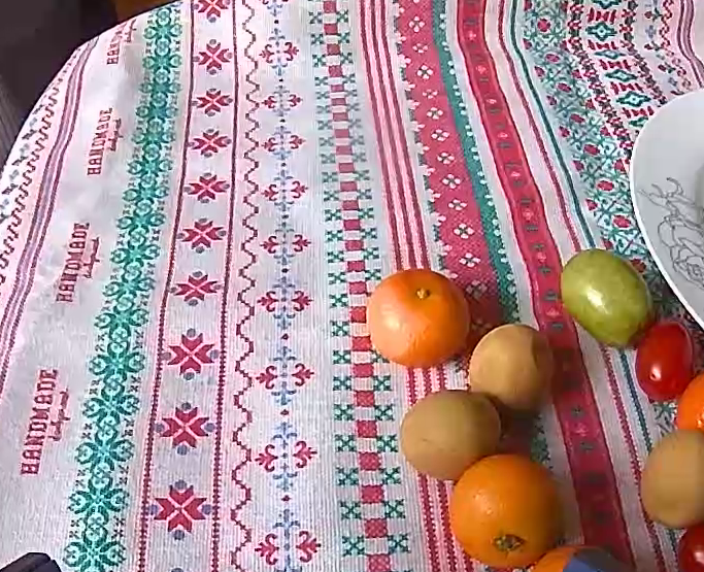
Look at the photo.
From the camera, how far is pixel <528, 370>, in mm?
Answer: Roughly 227 mm
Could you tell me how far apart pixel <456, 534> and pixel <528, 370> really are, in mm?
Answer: Roughly 55 mm
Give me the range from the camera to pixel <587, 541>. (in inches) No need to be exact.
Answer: Roughly 8 in
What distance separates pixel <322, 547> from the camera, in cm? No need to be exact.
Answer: Roughly 21 cm
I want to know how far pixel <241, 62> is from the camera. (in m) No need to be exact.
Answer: Roughly 0.36 m
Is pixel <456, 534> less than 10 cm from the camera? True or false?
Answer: False
